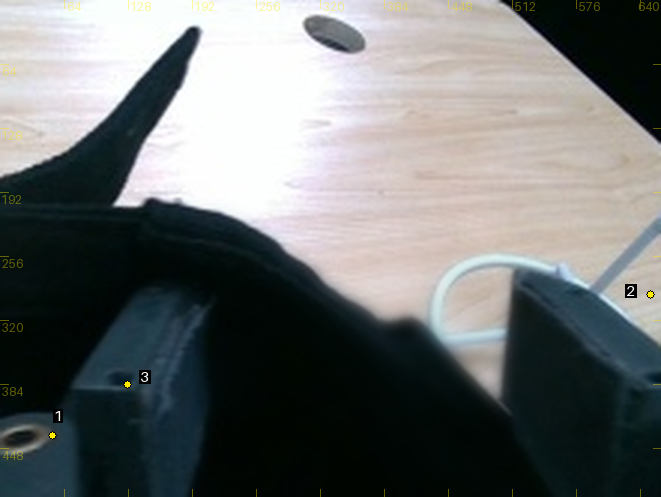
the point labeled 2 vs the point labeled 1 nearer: The point labeled 1
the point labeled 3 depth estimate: 70 millimetres
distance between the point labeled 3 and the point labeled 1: 10 millimetres
